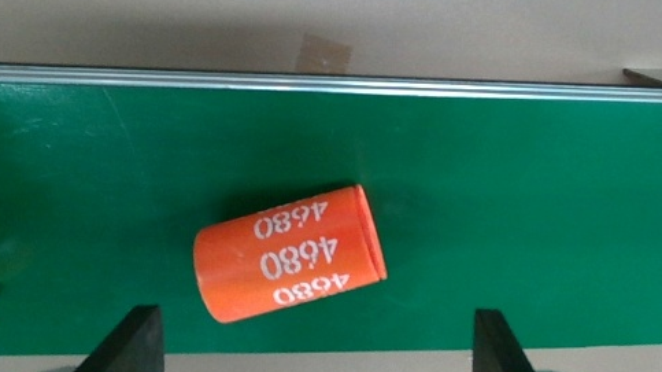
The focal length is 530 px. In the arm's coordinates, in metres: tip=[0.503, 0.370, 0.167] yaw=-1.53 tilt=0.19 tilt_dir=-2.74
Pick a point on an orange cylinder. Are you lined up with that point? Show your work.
Orange cylinder: pixel (289, 253)
Where the gripper would land: (320, 216)
Offset right in the picture ≈ -0.015 m
Offset up in the picture ≈ -0.014 m
Picture right, in the arm's axes = (cos(yaw), sin(yaw)) = (cos(-1.53), sin(-1.53)) = (0.041, -0.999)
Picture up, in the arm's axes = (-sin(yaw), cos(yaw)) = (0.999, 0.041)
Move = offset right × picture right + offset up × picture up = -0.015 × (0.041, -0.999) + (-0.014) × (0.999, 0.041) = (-0.015, 0.014) m
Target = tip + move = (0.503, 0.370) + (-0.015, 0.014) = (0.488, 0.384) m
Distance to move = √((-0.015)² + 0.014²) = 0.021 m
Lined up (within 0.02 m)? 0.021 ≥ 0.02, so no
